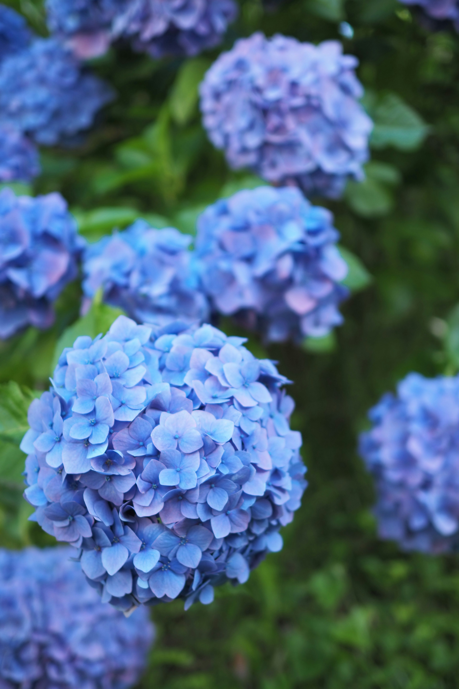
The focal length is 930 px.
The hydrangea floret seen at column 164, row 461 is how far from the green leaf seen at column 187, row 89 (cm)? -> 49.8 cm.
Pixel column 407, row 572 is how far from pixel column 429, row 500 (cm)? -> 36.3 cm.
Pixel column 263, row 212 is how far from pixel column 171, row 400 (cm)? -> 22.6 cm.
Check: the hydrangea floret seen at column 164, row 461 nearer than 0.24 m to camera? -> Nope.
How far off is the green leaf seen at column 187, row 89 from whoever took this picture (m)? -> 0.931 m.
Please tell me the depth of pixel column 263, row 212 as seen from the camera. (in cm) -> 73.4 cm.
